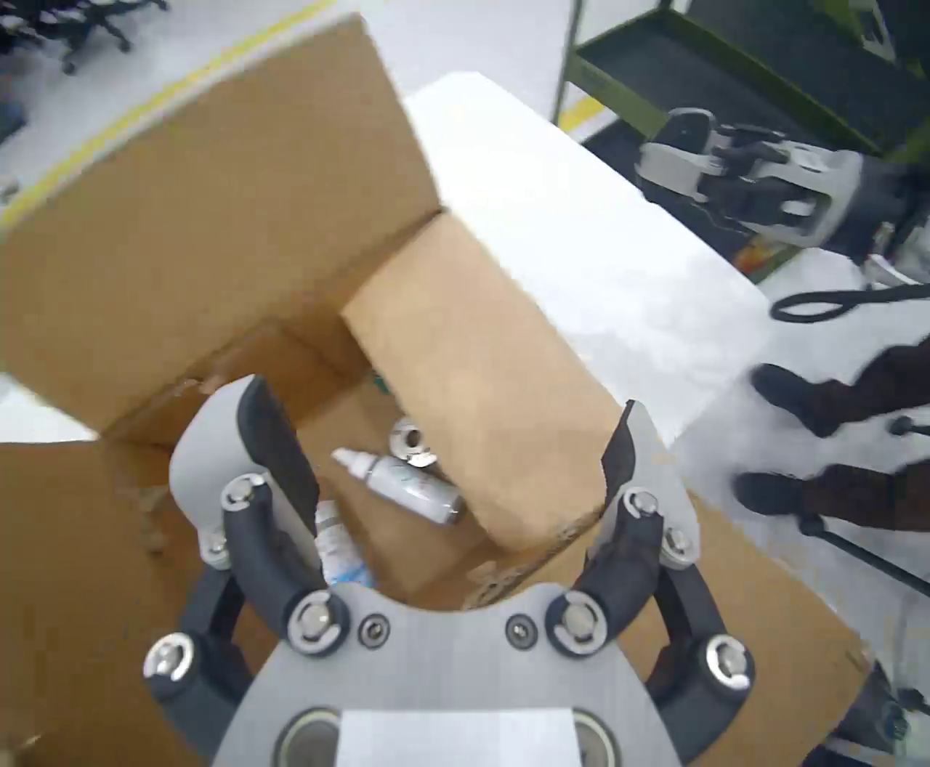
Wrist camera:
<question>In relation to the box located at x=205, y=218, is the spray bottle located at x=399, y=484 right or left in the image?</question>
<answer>right</answer>
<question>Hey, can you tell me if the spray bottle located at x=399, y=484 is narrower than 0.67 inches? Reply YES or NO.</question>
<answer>NO</answer>
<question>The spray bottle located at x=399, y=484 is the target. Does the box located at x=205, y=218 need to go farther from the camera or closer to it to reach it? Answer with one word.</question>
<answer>farther</answer>
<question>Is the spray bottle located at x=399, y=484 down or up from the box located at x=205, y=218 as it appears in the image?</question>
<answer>down</answer>
